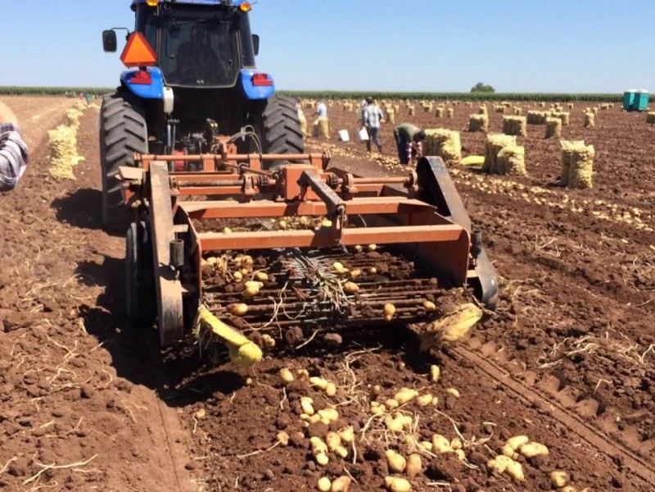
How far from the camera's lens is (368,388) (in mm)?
4332

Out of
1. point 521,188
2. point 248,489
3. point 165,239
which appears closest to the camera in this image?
point 248,489

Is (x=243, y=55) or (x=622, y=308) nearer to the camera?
(x=622, y=308)

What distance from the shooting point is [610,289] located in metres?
6.40

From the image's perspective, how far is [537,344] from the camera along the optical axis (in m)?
5.11

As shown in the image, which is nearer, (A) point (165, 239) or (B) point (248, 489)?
(B) point (248, 489)

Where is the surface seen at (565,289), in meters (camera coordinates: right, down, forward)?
(2.17, 0.39, 6.31)

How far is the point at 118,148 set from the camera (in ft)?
24.6

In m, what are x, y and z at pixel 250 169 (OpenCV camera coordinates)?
(-0.64, -0.63, 5.70)

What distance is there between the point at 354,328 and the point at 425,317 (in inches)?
21.4

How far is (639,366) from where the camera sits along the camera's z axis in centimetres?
477

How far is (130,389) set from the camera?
4.21 meters

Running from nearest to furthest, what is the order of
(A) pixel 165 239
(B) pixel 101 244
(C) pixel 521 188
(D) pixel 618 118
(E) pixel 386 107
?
(A) pixel 165 239
(B) pixel 101 244
(C) pixel 521 188
(D) pixel 618 118
(E) pixel 386 107

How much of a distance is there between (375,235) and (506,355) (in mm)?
1454

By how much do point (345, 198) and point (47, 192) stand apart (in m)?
6.53

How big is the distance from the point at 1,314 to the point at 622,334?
4.68 m

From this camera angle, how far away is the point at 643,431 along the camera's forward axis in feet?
13.2

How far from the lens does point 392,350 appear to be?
4812 millimetres

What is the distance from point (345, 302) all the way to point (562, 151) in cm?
953

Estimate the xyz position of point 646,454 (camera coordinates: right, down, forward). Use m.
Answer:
(1.76, 1.15, 3.82)

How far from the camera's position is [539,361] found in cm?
489

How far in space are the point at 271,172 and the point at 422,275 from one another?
1.57 m

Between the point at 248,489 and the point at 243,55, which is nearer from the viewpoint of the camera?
the point at 248,489
